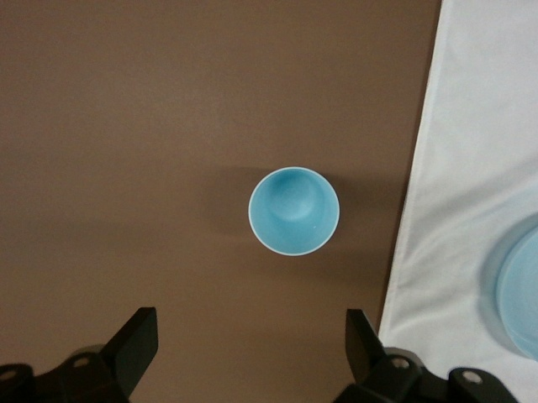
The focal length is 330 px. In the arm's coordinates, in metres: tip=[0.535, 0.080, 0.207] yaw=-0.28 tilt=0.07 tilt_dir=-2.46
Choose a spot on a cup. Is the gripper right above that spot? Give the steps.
Cup: at (294, 207)
Where the gripper would land: (269, 234)
Gap right in the image ≈ 0.029 m
Gap up in the image ≈ 0.030 m
Image right, in the arm's axes = (cos(yaw), sin(yaw)) = (cos(-0.28), sin(-0.28)) = (0.961, -0.276)
Image up, in the arm's axes = (-sin(yaw), cos(yaw)) = (0.276, 0.961)
Move = gap right · image right + gap up · image up = 0.029 · (0.961, -0.276) + 0.030 · (0.276, 0.961) = (0.036, 0.021) m
Target = tip + move = (0.535, 0.080) + (0.036, 0.021) = (0.571, 0.101) m
Distance to move = √(0.036² + 0.021²) = 0.042 m
Lined up (within 0.02 m)? 0.042 ≥ 0.02, so no
